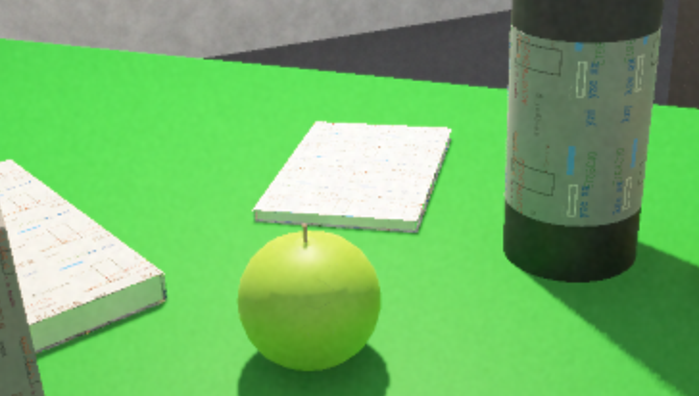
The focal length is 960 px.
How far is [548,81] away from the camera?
55.7 cm

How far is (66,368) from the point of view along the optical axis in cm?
54.4

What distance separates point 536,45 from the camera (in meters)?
0.555

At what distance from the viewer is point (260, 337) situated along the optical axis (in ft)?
1.656

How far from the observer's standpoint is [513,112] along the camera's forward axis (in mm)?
590

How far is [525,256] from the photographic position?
2.018 feet

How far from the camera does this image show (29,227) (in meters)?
0.661

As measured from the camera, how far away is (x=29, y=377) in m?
0.394
